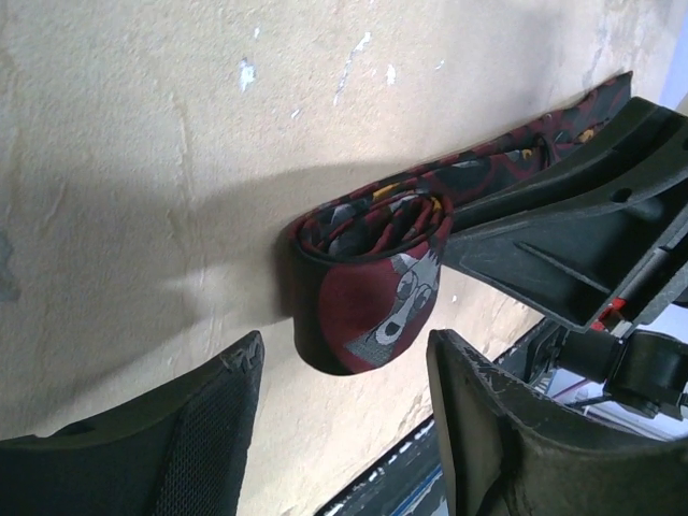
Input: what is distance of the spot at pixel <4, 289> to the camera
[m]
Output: 0.114 metres
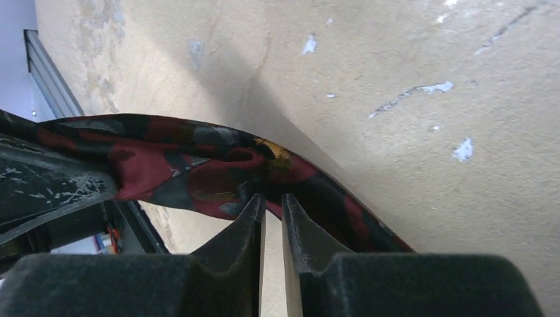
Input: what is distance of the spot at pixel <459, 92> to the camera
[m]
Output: 0.099 metres
